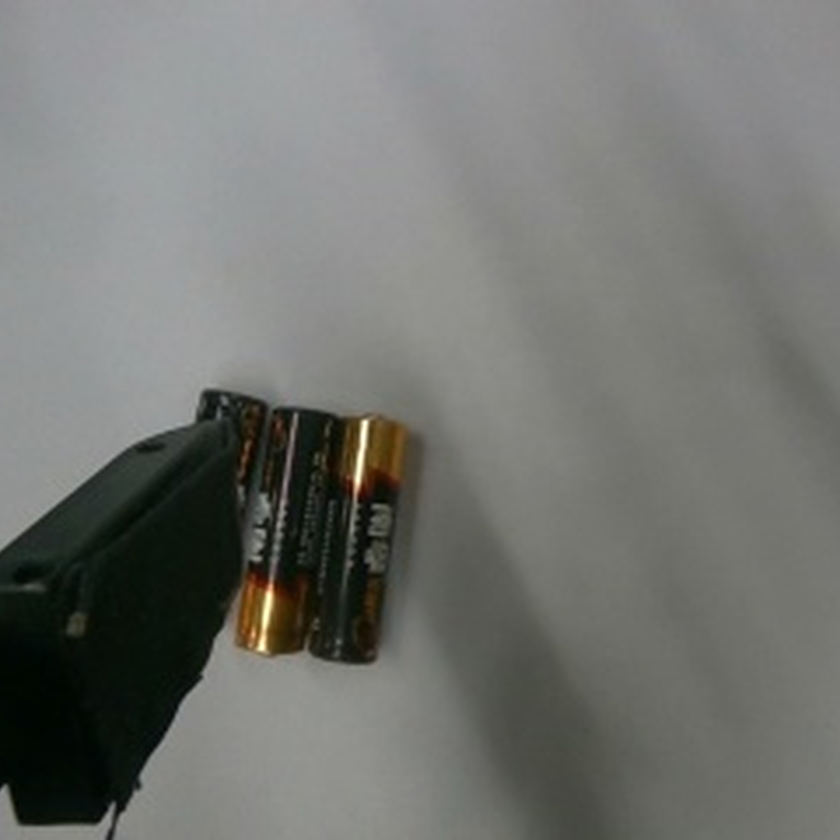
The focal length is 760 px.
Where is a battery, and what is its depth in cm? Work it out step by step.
Location: (369, 467)
Edges: (342, 658), (374, 419)
Span in the image = sqrt((374 - 342)**2 + (658 - 419)**2) = 241 px
Actual span ~ 4.9 cm
Depth = focal length * actual span / span in the image = 760 * 4.9 / 241 = 15.5 cm
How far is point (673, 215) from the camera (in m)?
0.18
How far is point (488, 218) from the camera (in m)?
0.18
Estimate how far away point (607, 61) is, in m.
0.18
